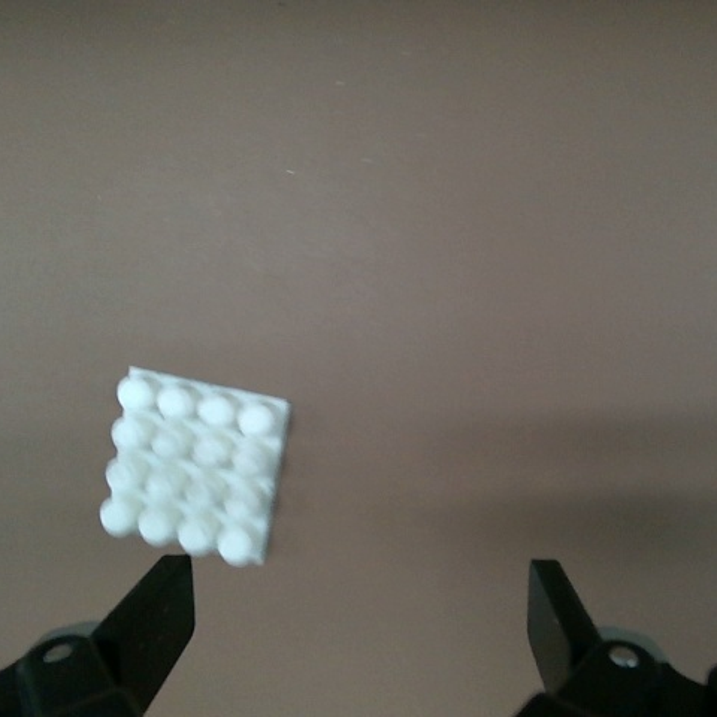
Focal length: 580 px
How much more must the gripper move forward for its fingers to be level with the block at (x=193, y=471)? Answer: 26.7 cm more.
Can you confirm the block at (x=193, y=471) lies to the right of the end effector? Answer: nope
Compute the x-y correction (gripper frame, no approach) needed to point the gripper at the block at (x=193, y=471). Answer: It's 14.5 cm to the left and 5.5 cm down.
